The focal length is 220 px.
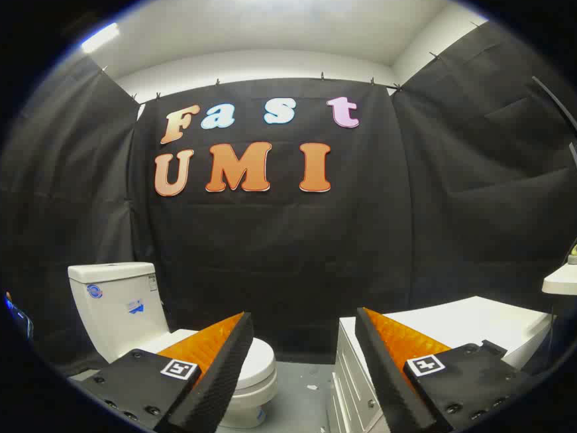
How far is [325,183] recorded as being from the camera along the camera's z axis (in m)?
1.242

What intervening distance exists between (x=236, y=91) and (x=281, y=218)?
120.7 cm

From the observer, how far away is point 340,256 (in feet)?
3.880

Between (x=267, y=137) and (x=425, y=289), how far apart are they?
56.66 inches

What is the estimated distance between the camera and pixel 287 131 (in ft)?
4.273

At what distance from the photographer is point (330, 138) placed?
126.7 centimetres

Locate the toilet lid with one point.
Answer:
(258, 360)

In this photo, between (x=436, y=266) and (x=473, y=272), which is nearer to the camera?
(x=473, y=272)

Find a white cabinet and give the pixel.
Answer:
(352,384)

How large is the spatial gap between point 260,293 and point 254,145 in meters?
1.047

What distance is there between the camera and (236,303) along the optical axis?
4.008 feet

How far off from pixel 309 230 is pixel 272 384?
0.921 metres

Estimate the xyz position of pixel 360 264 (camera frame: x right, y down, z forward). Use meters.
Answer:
(0.410, 0.315, 1.161)

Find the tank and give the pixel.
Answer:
[116, 304]

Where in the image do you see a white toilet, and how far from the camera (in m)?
(165,332), 0.722 m

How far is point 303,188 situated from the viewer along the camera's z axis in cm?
125.4

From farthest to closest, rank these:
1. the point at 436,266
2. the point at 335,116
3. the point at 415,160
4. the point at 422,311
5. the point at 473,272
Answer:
1. the point at 335,116
2. the point at 415,160
3. the point at 436,266
4. the point at 473,272
5. the point at 422,311

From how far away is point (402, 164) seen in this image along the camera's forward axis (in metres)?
1.170

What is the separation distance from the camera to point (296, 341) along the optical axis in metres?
1.144

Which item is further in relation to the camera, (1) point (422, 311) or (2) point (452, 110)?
(2) point (452, 110)

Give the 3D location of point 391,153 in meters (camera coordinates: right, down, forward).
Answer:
(0.627, -0.459, 1.191)
